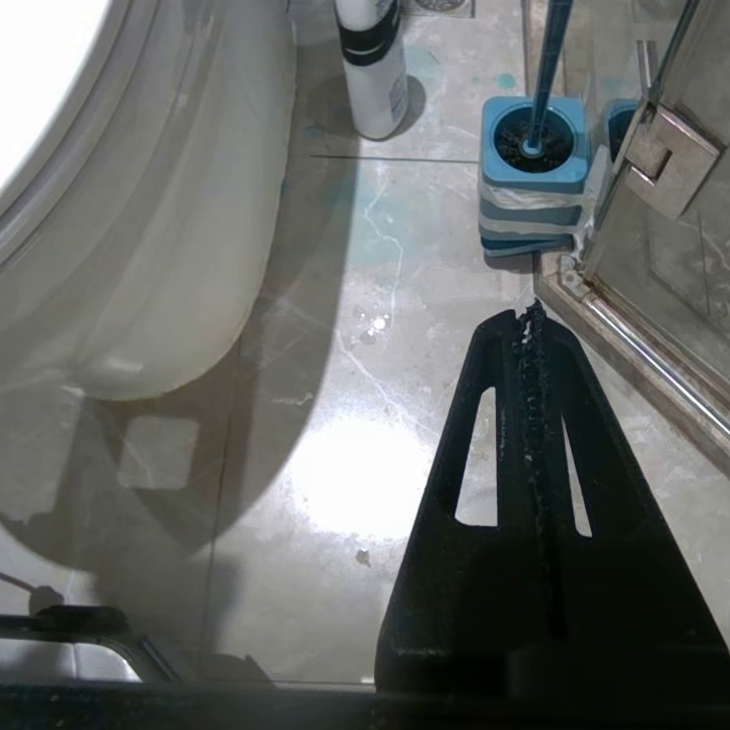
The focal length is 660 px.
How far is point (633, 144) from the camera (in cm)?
49.1
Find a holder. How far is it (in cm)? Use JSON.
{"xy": [532, 152], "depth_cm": 62.1}
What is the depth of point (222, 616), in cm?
62.3
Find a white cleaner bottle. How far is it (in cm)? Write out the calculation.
Position in the image: (374, 71)
Edge pixels: (345, 71), (405, 65)
Apparent size = √((405 - 345)² + (71 - 65)²) = 60 px
Real size ≈ 6.9 cm
Depth = focal length · real size / apparent size = 660 · 6.9 / 60 = 75.9 cm
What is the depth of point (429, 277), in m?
0.751
